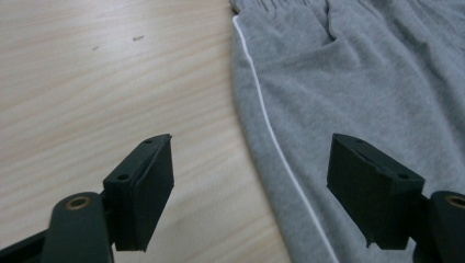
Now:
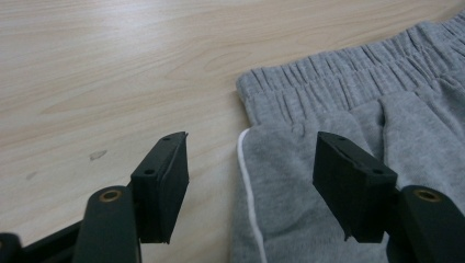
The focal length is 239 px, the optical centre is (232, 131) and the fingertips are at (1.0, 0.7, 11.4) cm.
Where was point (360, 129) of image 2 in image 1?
[314, 16]
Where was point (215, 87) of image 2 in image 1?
[214, 3]
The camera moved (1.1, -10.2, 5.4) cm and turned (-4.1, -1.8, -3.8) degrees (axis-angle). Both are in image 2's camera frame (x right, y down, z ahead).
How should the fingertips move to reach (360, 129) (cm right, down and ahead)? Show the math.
Same point in image 1: (314, 16)
Lens distortion: small
Corrected for the turn = (314, 16) rotated by (4.1, 1.8, 3.8) degrees = (334, -1)
Parallax in y = -1 - 129 = -130 px
Pixels from centre = -1 - 131 = -132 px
Depth = (focal length * move down - pixels from centre * move ahead) / parallax = (239 * (-10.2) - (-132) * 5.4) / (-130) = (-2437.8 - (-712.8)) / (-130) = -1725 / (-130) = 13.3 cm
Right of the camera = (x - centre x) * depth / focal length = (360 - 232) * 13.3 / 239 = 7.1 cm
Down from the camera = (y - centre y) * depth / focal length = (129 - 131) * 13.3 / 239 = -0.1 cm
Offset = (right, down, depth) - fingertips = (7.1, -0.1, 13.3) - (1.0, 0.7, 11.4) = (6.1, -0.8, 1.9) cm
If I closed now, would that point be between the fingertips? no
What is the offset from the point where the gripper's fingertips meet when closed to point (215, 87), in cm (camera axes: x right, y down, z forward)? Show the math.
Same point in image 1: (214, 3)
Lens distortion: small
Corrected for the turn = (214, 3) rotated by (4.1, 1.8, 3.8) degrees = (230, -20)
Parallax in y = -20 - 87 = -107 px
Pixels from centre = -20 - 131 = -151 px
Depth = (focal length * move down - pixels from centre * move ahead) / parallax = (239 * (-10.2) - (-151) * 5.4) / (-107) = (-2437.8 - (-815.4)) / (-107) = -1622.4 / (-107) = 15.2 cm
Right of the camera = (x - centre x) * depth / focal length = (215 - 232) * 15.2 / 239 = -1.1 cm
Down from the camera = (y - centre y) * depth / focal length = (87 - 131) * 15.2 / 239 = -2.8 cm
Offset = (right, down, depth) - fingertips = (-1.1, -2.8, 15.2) - (1.0, 0.7, 11.4) = (-2.1, -3.5, 3.8) cm
If I closed now, would that point be between the fingertips? no
